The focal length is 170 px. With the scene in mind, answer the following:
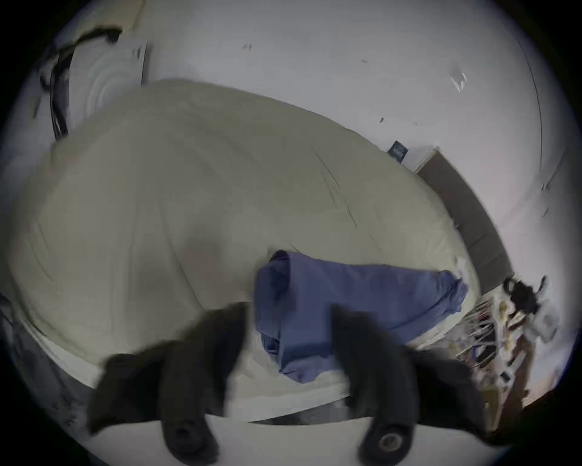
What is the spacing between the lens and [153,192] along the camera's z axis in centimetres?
18.9

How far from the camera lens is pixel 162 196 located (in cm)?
19.3

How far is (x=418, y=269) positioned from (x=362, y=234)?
21.2 cm

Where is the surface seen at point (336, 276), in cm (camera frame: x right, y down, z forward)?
(6.7, 6.4, 24.8)

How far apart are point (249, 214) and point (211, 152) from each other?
6.28 inches

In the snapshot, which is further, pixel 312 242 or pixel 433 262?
pixel 433 262

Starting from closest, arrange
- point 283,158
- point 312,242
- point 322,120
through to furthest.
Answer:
point 312,242, point 283,158, point 322,120

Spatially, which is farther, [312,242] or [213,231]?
[312,242]

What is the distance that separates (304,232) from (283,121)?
18.20 inches

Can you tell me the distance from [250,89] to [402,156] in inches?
49.31

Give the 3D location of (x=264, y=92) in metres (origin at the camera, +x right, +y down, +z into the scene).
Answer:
(-0.157, -0.820, 0.774)

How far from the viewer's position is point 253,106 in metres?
0.519

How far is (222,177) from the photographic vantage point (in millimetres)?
255

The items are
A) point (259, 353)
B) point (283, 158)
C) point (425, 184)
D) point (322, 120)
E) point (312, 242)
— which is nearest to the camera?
point (259, 353)

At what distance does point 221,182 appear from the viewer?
0.815 feet

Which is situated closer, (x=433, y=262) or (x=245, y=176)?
(x=245, y=176)

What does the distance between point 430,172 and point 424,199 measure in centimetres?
55.3

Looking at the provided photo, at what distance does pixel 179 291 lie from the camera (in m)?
0.150

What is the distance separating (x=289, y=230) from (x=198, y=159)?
0.203 metres

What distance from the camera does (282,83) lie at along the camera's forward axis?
73.6 cm

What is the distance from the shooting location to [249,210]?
24.3 centimetres

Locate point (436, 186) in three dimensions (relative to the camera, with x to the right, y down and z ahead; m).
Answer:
(1.135, -0.374, 1.004)

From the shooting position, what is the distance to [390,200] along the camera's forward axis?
0.512m
